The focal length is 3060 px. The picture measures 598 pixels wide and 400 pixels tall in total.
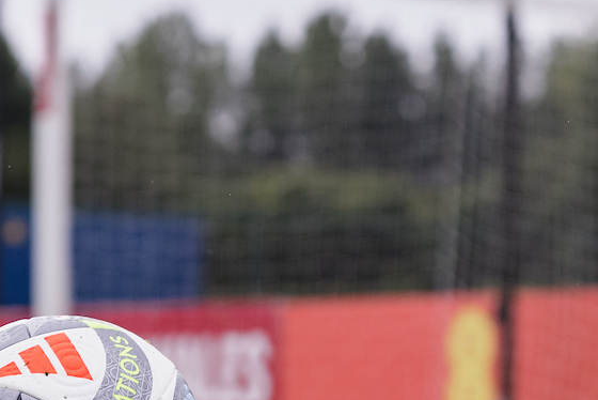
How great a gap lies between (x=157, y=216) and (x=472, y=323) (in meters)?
8.94

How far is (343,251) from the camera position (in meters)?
25.4

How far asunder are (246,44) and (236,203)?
8.52ft

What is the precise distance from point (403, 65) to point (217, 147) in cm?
169

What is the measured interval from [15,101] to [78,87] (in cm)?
3907

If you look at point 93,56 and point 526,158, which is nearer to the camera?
point 93,56

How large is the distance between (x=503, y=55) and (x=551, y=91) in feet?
7.93

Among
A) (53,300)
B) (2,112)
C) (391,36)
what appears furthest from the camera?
(2,112)

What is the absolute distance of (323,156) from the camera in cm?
2298

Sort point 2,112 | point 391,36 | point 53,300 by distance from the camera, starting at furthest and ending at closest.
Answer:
point 2,112
point 391,36
point 53,300

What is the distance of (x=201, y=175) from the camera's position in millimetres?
23002

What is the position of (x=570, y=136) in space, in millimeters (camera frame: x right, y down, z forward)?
(1957, -458, 22025)

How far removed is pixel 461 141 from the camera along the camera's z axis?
22.8 metres

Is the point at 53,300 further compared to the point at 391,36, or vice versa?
the point at 391,36

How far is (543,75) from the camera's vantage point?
75.3 feet

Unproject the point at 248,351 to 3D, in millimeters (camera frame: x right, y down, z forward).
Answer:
(-374, 1114, 22600)

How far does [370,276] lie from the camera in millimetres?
26538

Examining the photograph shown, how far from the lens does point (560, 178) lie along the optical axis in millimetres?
22352

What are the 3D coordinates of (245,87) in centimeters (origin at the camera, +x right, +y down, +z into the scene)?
(-40, -83, 2256)

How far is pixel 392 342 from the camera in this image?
75.3 feet

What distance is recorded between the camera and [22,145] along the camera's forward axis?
216 feet

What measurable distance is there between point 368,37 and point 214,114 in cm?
175

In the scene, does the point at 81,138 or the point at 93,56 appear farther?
the point at 81,138
